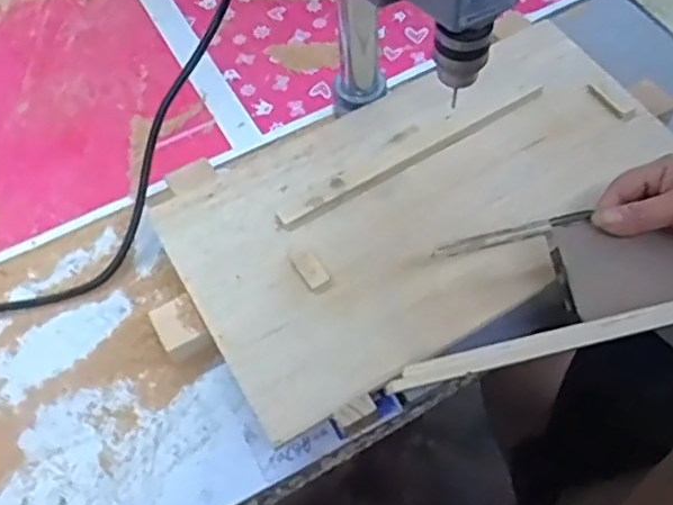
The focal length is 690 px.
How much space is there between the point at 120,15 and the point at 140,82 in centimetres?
9.2

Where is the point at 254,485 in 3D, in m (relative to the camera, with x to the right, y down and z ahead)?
(-0.054, 0.153, 0.455)

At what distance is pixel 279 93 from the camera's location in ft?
2.062

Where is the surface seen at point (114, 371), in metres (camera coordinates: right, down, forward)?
(-0.158, 0.085, 0.498)

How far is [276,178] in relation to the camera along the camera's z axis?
0.541 m

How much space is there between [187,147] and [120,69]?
114mm

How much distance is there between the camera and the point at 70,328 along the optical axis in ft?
1.705

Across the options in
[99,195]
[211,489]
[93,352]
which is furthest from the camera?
[99,195]

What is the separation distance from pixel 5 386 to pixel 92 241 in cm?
12.6

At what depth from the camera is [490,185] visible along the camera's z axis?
53.2 centimetres

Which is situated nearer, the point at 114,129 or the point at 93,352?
the point at 93,352

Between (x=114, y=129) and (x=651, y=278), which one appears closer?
(x=651, y=278)

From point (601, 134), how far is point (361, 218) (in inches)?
8.21

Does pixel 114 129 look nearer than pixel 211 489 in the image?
No

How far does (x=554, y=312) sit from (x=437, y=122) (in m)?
0.183

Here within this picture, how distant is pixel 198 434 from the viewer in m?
0.473

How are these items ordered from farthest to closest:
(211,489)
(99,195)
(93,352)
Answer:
(99,195), (93,352), (211,489)

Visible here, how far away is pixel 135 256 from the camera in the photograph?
0.549 meters

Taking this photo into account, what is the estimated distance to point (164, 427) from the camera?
0.477 metres

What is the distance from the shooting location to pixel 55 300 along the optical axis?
20.96 inches

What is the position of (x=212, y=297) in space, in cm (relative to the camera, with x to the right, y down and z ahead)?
(-8.8, 3.2, 49.2)

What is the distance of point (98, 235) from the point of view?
21.94 inches

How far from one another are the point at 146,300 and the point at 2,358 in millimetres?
108
